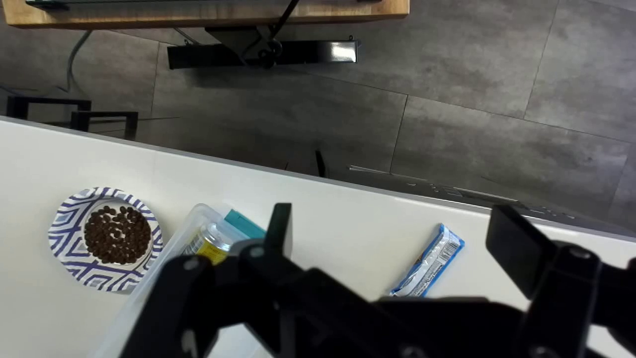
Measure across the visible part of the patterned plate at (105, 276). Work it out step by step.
True span ≈ 14.6 cm
Opposite edges: (75, 278), (133, 196)
Span in the image = √((133 − 75)² + (278 − 196)²) = 100 px
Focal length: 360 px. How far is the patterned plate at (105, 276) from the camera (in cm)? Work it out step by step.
Depth = focal length × true span ÷ span in the image = 360 × 14.6 ÷ 100 = 52.6 cm
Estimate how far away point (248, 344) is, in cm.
57.8
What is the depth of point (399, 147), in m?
1.42
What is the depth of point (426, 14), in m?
1.32
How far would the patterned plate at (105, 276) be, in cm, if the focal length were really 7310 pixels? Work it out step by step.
Depth = focal length × true span ÷ span in the image = 7310 × 14.6 ÷ 100 = 1067.3 cm
